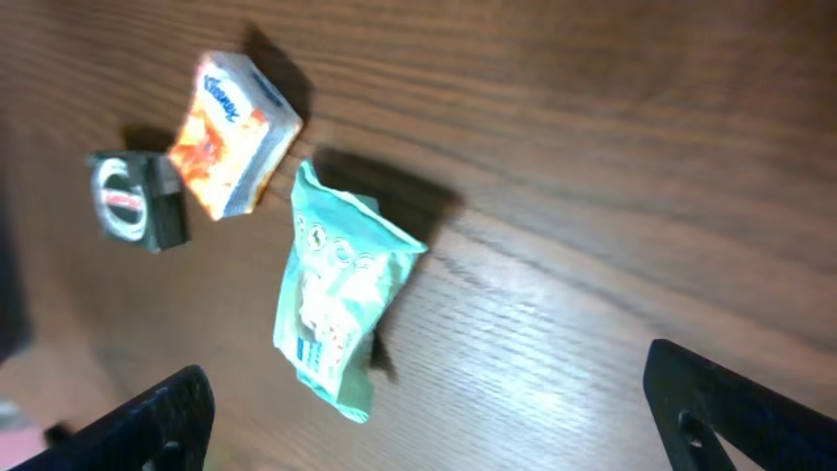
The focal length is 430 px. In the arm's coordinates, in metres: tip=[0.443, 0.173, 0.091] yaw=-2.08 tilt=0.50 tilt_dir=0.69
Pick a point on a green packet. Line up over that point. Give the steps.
Green packet: at (353, 257)
Spot straight below the gripper: (524, 262)
Offset right in the picture: about -0.069 m
Offset up in the picture: about 0.000 m
Picture right, in the arm's axes = (cos(yaw), sin(yaw)) = (cos(-2.08), sin(-2.08)) = (-0.487, -0.873)
Picture up, in the arm's axes = (-sin(yaw), cos(yaw)) = (0.873, -0.487)
Move = offset right * picture right + offset up * picture up = -0.069 * (-0.487, -0.873) + 0.000 * (0.873, -0.487) = (0.034, 0.060) m
Target = tip + move = (0.443, 0.173) + (0.034, 0.060) = (0.477, 0.233) m
Length of the move = sqrt(0.034^2 + 0.060^2) = 0.069 m
Lined up already (within 0.02 m)? 0.069 >= 0.02, so no
